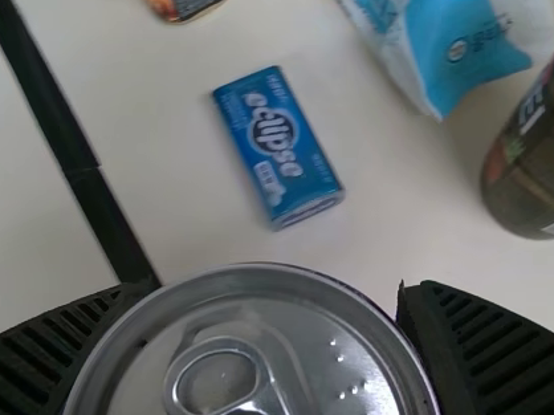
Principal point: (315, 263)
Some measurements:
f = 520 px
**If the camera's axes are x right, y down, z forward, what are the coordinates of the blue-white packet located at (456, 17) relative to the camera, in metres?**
(0.065, -0.113, 0.239)

